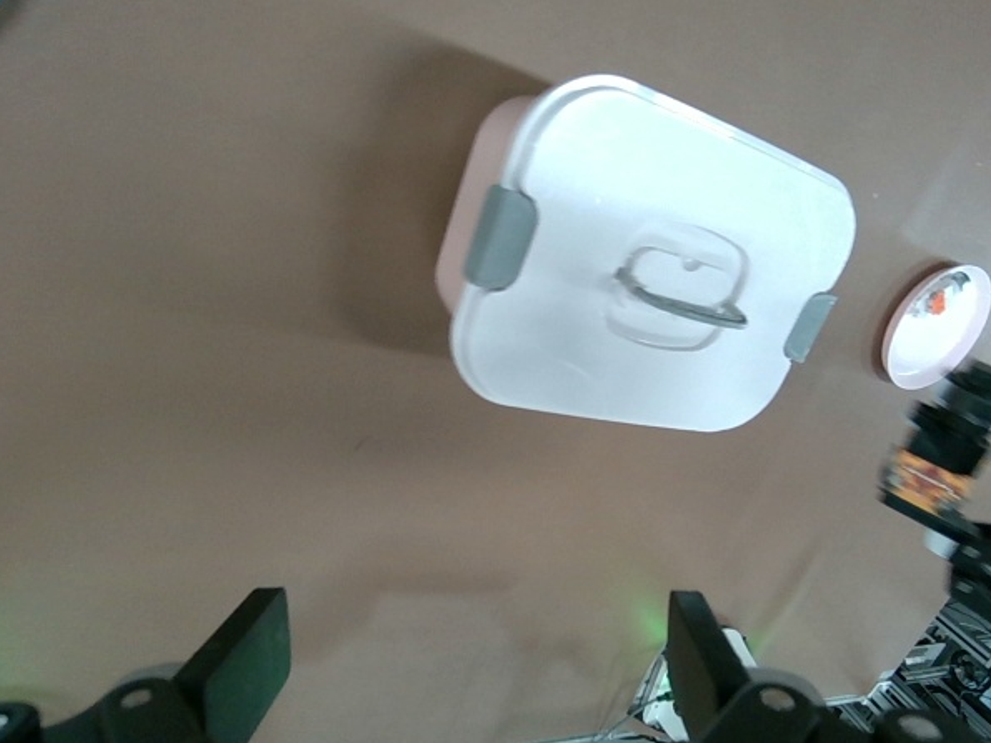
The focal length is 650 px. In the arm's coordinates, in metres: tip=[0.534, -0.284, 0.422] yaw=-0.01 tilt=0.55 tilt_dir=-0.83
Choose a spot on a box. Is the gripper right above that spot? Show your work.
Box: at (647, 373)
Where the gripper would land: (294, 232)
Offset right in the image ≈ 0.240 m
Offset up in the image ≈ -0.109 m
Image right, in the arm's axes = (cos(yaw), sin(yaw)) = (cos(-0.01), sin(-0.01)) = (1.000, -0.010)
Image up, in the arm's axes = (-sin(yaw), cos(yaw)) = (0.010, 1.000)
Move = offset right × image right + offset up × image up = 0.240 × (1.000, -0.010) + (-0.109) × (0.010, 1.000) = (0.239, -0.111) m
New position = tip + move = (0.534, -0.284) + (0.239, -0.111) = (0.773, -0.395) m
Length of the move = √(0.239² + (-0.111)²) = 0.264 m
Lined up (within 0.02 m)? 0.264 ≥ 0.02, so no
